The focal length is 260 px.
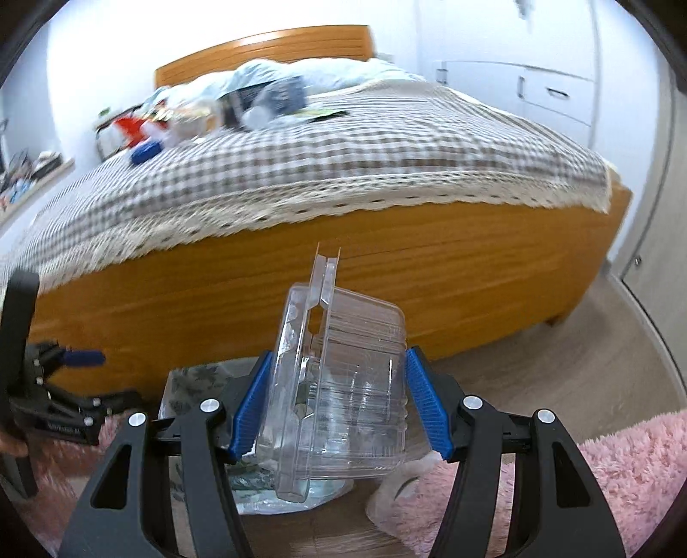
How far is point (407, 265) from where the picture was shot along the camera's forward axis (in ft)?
0.965

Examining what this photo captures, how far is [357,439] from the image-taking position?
104mm

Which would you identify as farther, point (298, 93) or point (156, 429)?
point (298, 93)

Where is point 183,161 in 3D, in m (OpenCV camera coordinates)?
(-0.151, -0.122, 0.200)

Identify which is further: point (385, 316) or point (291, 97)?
point (291, 97)

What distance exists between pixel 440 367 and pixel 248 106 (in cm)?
61.9

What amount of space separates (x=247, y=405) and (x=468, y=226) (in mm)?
278

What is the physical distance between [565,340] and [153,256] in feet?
2.966

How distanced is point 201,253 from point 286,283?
0.320 feet

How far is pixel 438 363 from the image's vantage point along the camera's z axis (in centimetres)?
55.0

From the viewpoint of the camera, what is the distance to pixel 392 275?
30.0 cm

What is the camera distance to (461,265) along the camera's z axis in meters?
0.309

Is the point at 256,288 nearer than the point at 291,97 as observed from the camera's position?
Yes

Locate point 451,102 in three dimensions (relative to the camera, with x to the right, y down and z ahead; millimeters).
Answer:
(247, -419, 449)

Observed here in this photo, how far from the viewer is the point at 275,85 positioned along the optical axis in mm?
324

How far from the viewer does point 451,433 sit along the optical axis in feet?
0.224

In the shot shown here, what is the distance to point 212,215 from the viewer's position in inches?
8.49
